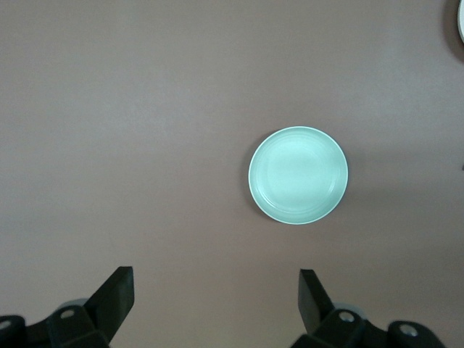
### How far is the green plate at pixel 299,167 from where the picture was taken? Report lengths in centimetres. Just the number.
58

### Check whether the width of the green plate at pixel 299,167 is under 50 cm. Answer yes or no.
Yes.

